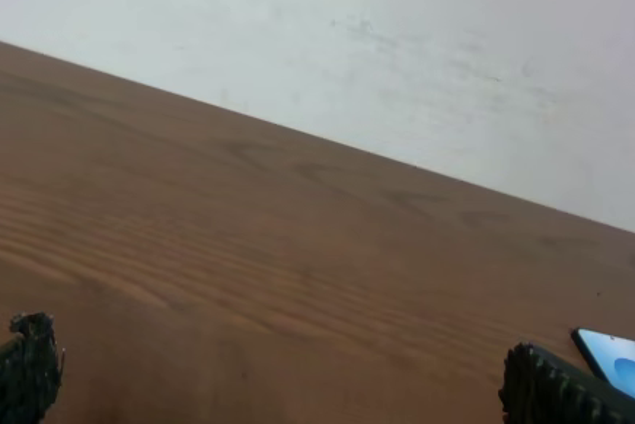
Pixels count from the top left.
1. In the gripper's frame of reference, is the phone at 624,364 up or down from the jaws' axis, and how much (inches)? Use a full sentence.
In the end effector's frame, the vertical correction needed to align with the phone at 624,364 is 8.9 in down.
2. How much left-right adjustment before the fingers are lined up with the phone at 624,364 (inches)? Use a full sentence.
The sideways correction needed to align the end effector with the phone at 624,364 is 11.4 in right.
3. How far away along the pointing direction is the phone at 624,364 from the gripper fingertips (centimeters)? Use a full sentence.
In the gripper's forward direction, the gap from the tips to the phone at 624,364 measures 22.3 cm.
